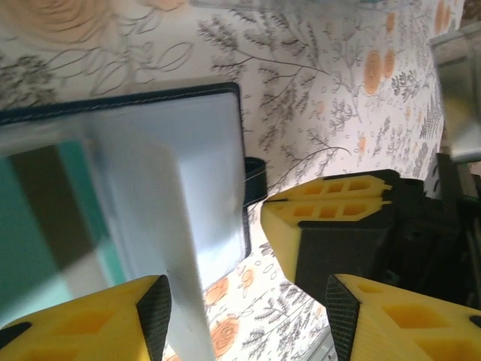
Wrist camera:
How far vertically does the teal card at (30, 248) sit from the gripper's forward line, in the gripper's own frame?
up: 1.3 cm
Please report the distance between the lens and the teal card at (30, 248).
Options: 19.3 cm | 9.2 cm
9.2 cm
